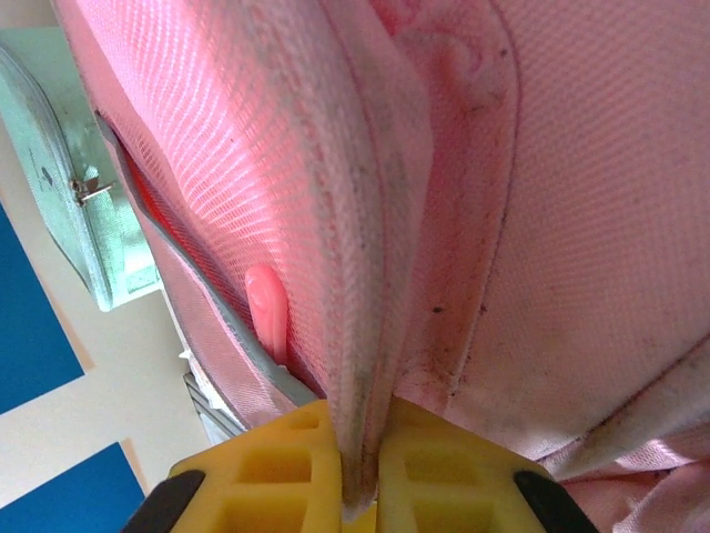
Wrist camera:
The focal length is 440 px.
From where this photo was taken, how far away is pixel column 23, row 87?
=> Looks like 34.2 cm.
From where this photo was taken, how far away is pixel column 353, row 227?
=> Looks like 6.1 cm.
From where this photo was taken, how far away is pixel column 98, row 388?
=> Looks like 65.0 cm.
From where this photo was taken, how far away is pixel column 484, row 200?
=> Looks like 7.6 cm.
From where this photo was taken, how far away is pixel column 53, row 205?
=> Looks like 48.8 cm.
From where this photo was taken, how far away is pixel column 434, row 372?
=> Looks like 10.0 cm.
